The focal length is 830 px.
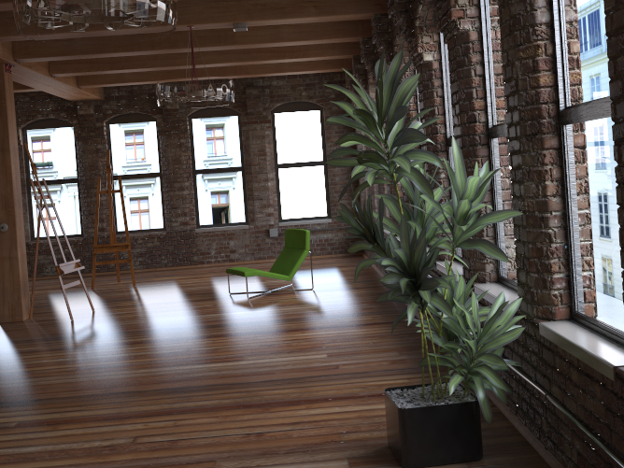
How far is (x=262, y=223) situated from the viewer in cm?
1489

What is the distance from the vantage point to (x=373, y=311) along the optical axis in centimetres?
888

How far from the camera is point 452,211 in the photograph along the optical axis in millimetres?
3957

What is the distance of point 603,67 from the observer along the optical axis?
3.51 m

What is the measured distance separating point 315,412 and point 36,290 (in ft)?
29.3

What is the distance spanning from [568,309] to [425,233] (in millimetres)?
814

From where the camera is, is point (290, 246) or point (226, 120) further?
point (226, 120)

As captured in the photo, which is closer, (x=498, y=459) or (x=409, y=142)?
(x=409, y=142)

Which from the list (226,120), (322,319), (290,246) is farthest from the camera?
(226,120)

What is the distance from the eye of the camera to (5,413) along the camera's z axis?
19.3ft

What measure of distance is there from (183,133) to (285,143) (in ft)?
5.99

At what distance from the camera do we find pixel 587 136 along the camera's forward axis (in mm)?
3717

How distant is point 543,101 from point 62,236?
12.3m

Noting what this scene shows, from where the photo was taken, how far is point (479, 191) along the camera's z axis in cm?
396

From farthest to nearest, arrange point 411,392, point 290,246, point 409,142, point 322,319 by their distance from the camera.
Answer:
point 290,246, point 322,319, point 411,392, point 409,142

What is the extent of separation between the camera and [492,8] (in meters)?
5.26

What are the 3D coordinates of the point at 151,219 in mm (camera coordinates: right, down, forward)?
(-2881, -259, 14990)

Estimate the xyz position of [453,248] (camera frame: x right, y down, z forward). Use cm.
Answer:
(71, 7, 412)

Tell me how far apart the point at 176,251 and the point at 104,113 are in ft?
9.04

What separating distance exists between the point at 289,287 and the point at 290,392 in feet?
18.1

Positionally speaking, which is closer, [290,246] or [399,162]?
[399,162]

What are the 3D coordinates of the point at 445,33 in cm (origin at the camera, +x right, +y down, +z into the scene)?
(96, -145, 589)

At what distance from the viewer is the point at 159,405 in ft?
18.9
